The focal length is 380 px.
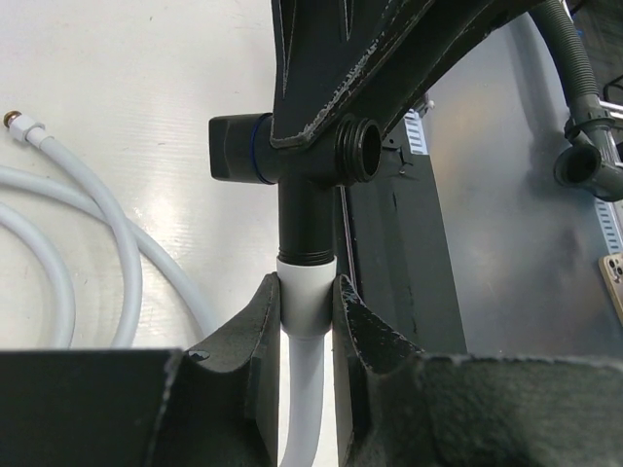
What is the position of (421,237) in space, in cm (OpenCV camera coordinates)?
(13.1, -0.2, 46.5)

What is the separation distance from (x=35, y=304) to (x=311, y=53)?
0.995ft

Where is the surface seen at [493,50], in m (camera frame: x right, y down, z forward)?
(0.311, -0.329, 0.656)

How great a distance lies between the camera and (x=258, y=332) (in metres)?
0.090

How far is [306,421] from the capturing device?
0.518ft

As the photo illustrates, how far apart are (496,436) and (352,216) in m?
0.415

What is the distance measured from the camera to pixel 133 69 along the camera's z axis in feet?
1.286

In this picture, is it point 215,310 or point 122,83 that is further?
point 122,83

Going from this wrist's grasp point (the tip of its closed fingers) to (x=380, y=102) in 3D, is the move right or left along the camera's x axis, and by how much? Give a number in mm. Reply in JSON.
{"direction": "right", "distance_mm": 24}

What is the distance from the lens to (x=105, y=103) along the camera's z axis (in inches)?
14.56

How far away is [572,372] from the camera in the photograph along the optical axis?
0.033 meters

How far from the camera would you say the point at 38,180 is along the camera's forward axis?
1.042ft

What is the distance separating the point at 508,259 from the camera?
51.8 centimetres

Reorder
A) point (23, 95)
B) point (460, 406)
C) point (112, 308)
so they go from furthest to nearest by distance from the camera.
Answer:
point (23, 95), point (112, 308), point (460, 406)

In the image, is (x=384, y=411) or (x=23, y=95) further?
(x=23, y=95)

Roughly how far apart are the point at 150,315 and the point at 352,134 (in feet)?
0.900

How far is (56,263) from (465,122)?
1.797 ft

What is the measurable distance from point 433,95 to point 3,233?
54.1cm

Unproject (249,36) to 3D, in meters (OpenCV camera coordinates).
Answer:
(-0.079, -0.248, 0.464)

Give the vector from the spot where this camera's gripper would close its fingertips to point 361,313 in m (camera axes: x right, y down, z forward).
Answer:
(0.014, 0.003, -0.047)

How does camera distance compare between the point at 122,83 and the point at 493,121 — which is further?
the point at 493,121

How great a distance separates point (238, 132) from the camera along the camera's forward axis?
132 millimetres

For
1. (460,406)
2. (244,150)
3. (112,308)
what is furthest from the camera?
(112,308)

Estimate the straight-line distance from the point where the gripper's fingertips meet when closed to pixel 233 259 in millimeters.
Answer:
235

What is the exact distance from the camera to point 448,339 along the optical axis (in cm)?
43.7

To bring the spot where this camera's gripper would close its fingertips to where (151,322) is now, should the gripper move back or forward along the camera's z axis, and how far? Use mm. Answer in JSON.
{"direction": "forward", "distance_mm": 177}

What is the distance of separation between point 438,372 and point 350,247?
0.399 meters
